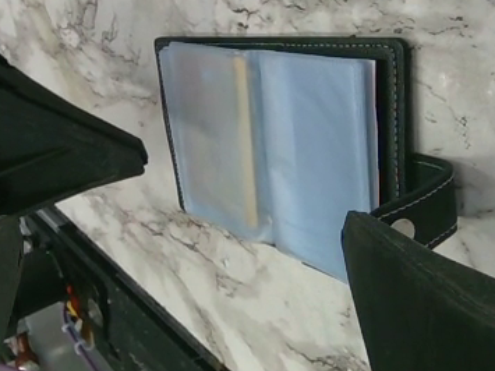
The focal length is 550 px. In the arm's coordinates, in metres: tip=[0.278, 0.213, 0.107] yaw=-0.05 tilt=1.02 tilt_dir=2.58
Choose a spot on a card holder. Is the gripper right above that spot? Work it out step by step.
Card holder: pixel (417, 198)
Spot straight below the gripper: (373, 149)
Gap right in the picture: about 0.028 m
Gap up in the picture: about -0.003 m
Picture right, in the arm's axes = (cos(yaw), sin(yaw)) = (cos(-0.05), sin(-0.05)) = (0.999, -0.050)
Picture up, in the arm's axes = (-sin(yaw), cos(yaw)) = (0.050, 0.999)
Move = gap right * picture right + gap up * picture up = 0.028 * (0.999, -0.050) + (-0.003) * (0.050, 0.999) = (0.028, -0.004) m
New position = tip + move = (0.278, 0.213) + (0.028, -0.004) = (0.306, 0.209) m
Length of the move = sqrt(0.028^2 + (-0.004)^2) = 0.028 m
Lined up (within 0.02 m)? 0.028 >= 0.02, so no
